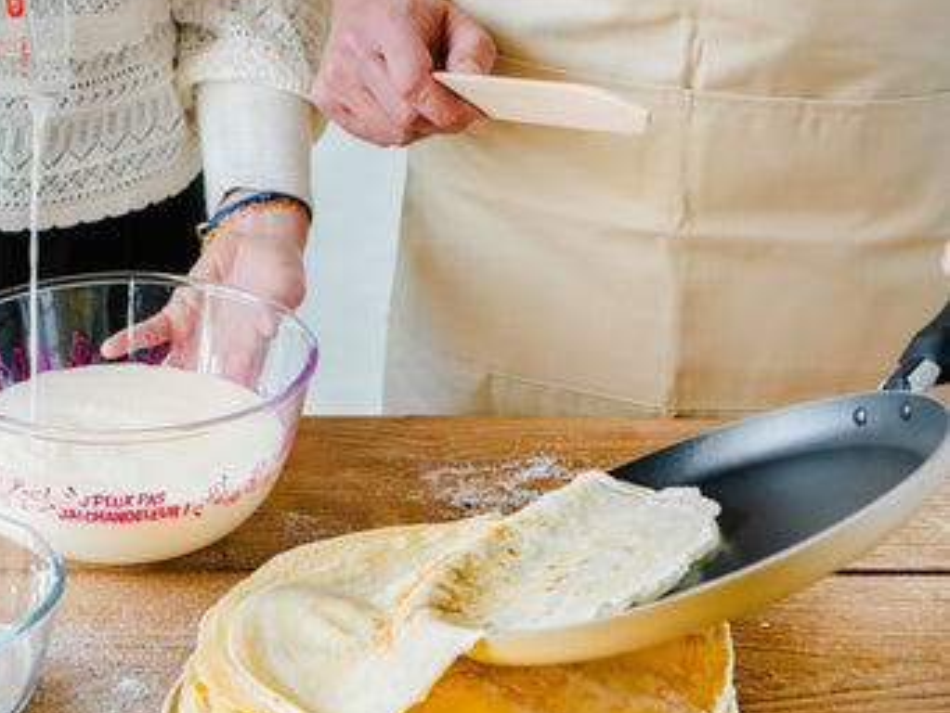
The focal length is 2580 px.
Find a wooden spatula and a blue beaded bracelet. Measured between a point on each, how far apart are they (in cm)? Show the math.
Wooden spatula: pixel (550, 101), depth ≈ 149.7 cm
Blue beaded bracelet: pixel (249, 204), depth ≈ 156.4 cm
Gap in the image plane ≈ 18.6 cm
Depth gap = 156.4 - 149.7 = 6.7 cm
Total distance = sqrt(gap in the image plane^2 + depth gap^2) = sqrt(18.6^2 + 6.7^2) = 19.8 cm
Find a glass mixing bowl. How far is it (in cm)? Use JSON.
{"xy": [121, 408], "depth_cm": 135.6}
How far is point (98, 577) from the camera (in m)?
1.288
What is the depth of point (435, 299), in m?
1.739
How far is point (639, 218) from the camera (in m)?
1.634
